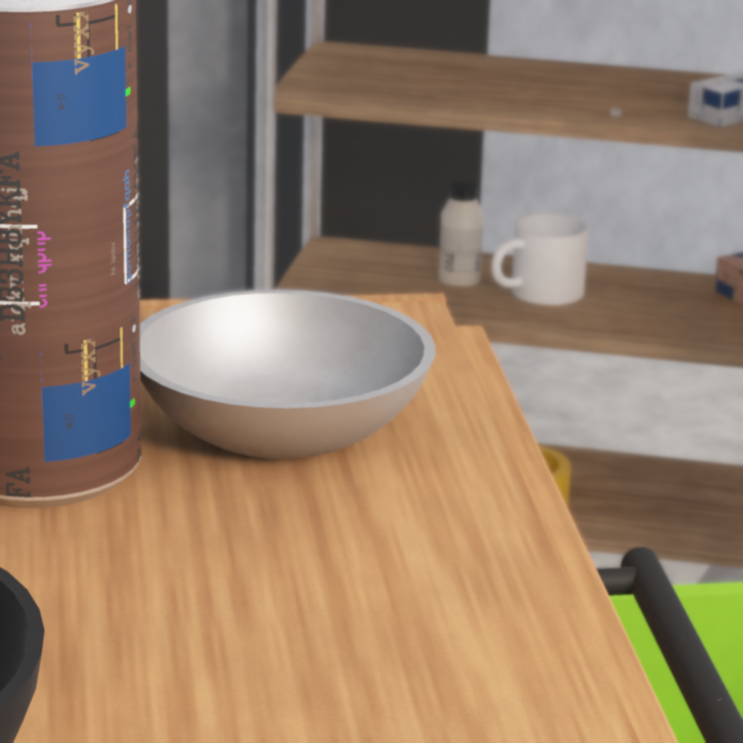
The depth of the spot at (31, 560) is fifty-six centimetres.
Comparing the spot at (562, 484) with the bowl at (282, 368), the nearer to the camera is the bowl at (282, 368).
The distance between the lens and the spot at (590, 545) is two hundred forty-nine centimetres.
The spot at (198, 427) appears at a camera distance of sixty centimetres.
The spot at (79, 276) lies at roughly fifty-six centimetres from the camera.
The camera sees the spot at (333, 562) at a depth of fifty-seven centimetres.
